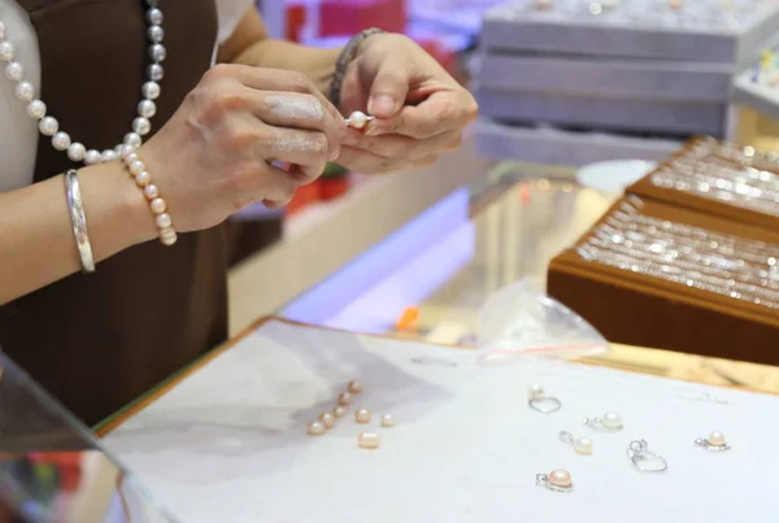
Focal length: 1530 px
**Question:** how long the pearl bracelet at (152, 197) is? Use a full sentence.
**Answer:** Tip to tip, the pearl bracelet at (152, 197) measures about 2.3 in.

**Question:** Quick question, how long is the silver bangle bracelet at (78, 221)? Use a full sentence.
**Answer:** The actual length of the silver bangle bracelet at (78, 221) is close to 2.4 in.

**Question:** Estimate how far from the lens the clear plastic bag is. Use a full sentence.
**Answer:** In camera coordinates, the clear plastic bag has a depth of 44.9 in.

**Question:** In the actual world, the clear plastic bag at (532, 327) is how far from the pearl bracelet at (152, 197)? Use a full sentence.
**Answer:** The distance of the clear plastic bag at (532, 327) from the pearl bracelet at (152, 197) is about 13.6 in.

